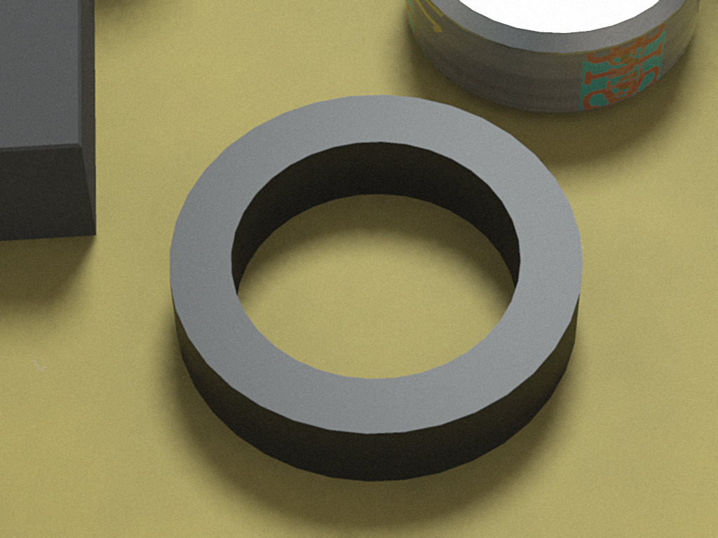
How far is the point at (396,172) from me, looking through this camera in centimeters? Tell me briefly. The camera depth at the point at (396,172) is 71.0 cm.
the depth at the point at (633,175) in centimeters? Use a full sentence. The camera is separated from the point at (633,175) by 72.2 cm.
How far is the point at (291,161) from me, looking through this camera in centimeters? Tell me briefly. The camera depth at the point at (291,161) is 69.6 cm.
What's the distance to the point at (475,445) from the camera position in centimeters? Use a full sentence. The camera's distance to the point at (475,445) comes out to 66.4 cm.
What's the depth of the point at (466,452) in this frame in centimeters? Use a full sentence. Seen from the camera, the point at (466,452) lies at a depth of 66.5 cm.
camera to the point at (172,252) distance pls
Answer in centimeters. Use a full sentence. Seen from the camera, the point at (172,252) lies at a depth of 68.0 cm.
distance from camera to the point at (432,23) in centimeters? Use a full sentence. Seen from the camera, the point at (432,23) lies at a depth of 72.6 cm.
